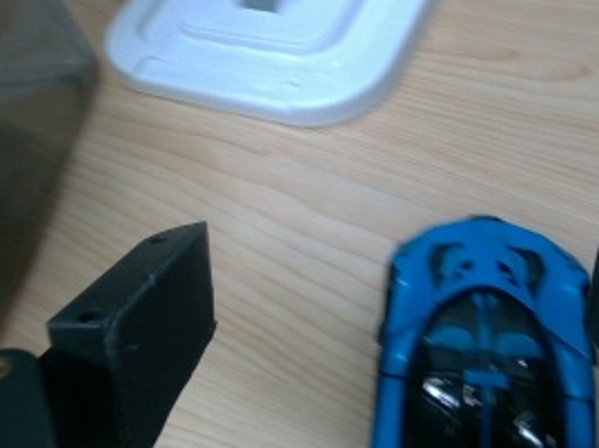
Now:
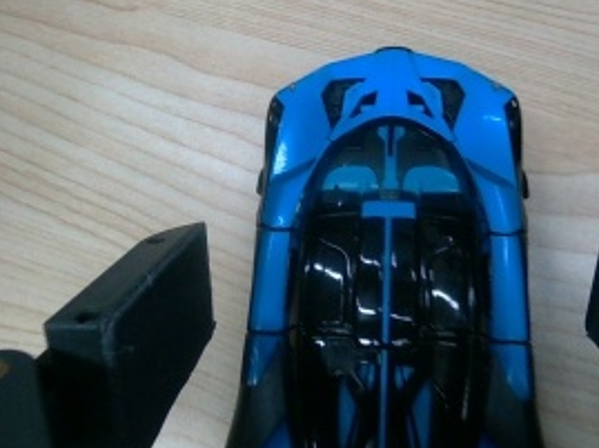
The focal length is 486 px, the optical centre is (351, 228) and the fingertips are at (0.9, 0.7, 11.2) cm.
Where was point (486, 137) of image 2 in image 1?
[562, 307]
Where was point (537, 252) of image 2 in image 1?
out of view
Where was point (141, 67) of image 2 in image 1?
[271, 206]
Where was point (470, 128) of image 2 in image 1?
[549, 297]
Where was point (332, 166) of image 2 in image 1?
[436, 325]
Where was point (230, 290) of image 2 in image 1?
[343, 411]
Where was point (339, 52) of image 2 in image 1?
[439, 207]
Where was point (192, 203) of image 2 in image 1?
[312, 331]
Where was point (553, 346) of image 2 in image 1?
out of view
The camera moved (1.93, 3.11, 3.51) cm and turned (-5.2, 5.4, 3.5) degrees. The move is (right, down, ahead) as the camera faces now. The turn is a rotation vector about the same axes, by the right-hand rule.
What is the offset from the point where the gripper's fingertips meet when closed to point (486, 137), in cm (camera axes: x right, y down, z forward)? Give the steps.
Match in image 1: (562, 307)
Lens distortion: small
Corrected for the turn = (562, 307) rotated by (5.2, -5.4, -3.5) degrees = (511, 249)
Shift in y = 249 - 137 = 112 px
Pixels from centre = 249 - 228 = 21 px
Depth = (focal length * move down - pixels from centre * move ahead) / shift = (486 * 3.11 - 21 * 3.51) / 112 = (1511.46 - 73.71) / 112 = 1437.75 / 112 = 12.8 cm
Right of the camera = (x - centre x) * depth / focal length = (486 - 351) * 12.8 / 486 = 3.6 cm
Down from the camera = (y - centre y) * depth / focal length = (137 - 228) * 12.8 / 486 = -2.4 cm
From the fingertips = (right, down, depth) - fingertips = (3.6, -2.4, 12.8) - (0.9, 0.7, 11.2) = (2.7, -3.1, 1.6) cm
Between the fingers? no
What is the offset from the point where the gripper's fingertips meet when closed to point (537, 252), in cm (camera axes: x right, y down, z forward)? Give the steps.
Match in image 1: out of view, so can't triangulate
Depth by eye ≈ 13.4 cm
Right of the camera = (x - centre x) * depth / focal length = (537 - 351) * 13.4 / 486 = 5.1 cm
Down from the camera = (y - centre y) * depth / focal length = (252 - 228) * 13.4 / 486 = 0.7 cm
From the fingertips = (right, down, depth) - fingertips = (5.1, 0.7, 13.4) - (0.9, 0.7, 11.2) = (4.2, 0.0, 2.2) cm
Between the fingers? no
